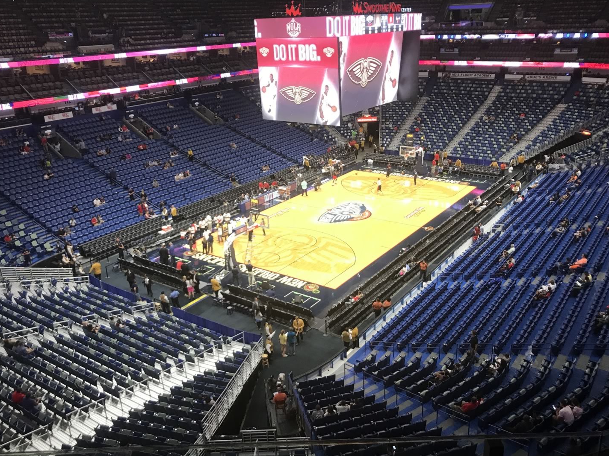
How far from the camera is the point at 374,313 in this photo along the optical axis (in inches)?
817

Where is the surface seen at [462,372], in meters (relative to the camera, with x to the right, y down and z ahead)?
(4.38, 4.01, 14.02)

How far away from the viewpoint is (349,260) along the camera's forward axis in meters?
25.9

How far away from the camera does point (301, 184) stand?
119 ft

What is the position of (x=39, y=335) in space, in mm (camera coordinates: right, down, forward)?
(-8519, 3474, 16489)

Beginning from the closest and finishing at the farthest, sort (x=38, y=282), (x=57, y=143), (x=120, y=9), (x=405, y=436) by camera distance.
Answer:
(x=405, y=436), (x=38, y=282), (x=57, y=143), (x=120, y=9)

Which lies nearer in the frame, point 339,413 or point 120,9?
point 339,413

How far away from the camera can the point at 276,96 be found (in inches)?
1139

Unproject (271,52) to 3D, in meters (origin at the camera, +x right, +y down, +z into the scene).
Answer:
(-1.79, -9.67, 28.11)

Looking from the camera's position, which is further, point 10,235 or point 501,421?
point 10,235

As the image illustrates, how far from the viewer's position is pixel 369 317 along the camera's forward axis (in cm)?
2059

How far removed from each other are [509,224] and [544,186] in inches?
272

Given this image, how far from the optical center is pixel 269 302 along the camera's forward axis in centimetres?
2103

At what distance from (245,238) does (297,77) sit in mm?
9495

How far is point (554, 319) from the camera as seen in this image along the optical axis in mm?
16201

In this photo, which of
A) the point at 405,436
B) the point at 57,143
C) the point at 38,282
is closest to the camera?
the point at 405,436

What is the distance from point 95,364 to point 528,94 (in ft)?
148

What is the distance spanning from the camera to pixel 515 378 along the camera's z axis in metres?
13.1

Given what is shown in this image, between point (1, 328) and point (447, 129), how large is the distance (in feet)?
130

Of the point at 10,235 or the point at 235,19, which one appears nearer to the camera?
the point at 10,235

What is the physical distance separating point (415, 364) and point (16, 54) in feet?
103

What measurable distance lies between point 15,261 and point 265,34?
1728 centimetres

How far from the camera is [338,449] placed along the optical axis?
393 inches
